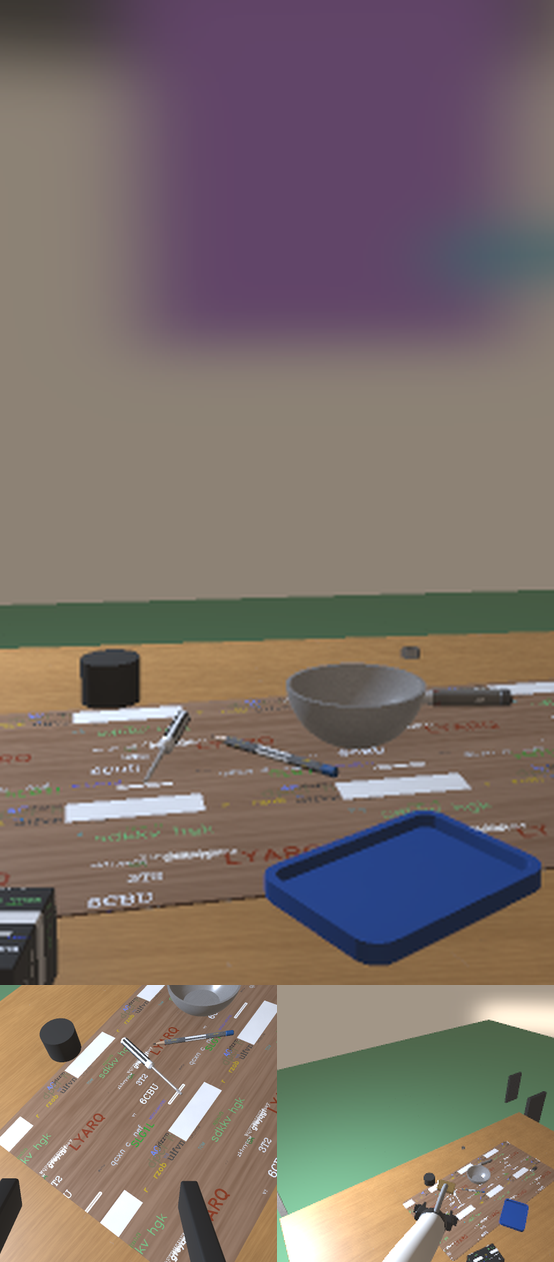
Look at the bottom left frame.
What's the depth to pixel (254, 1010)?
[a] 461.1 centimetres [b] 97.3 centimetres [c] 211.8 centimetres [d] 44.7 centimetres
[d] 44.7 centimetres
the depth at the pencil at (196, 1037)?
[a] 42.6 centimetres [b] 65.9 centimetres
[a] 42.6 centimetres
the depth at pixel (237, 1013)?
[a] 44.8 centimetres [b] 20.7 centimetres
[a] 44.8 centimetres
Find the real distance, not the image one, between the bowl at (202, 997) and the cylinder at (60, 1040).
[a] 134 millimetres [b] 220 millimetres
[b] 220 millimetres
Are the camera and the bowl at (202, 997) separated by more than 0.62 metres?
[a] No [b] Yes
[a] No
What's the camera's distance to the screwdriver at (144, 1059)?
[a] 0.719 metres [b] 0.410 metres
[b] 0.410 metres
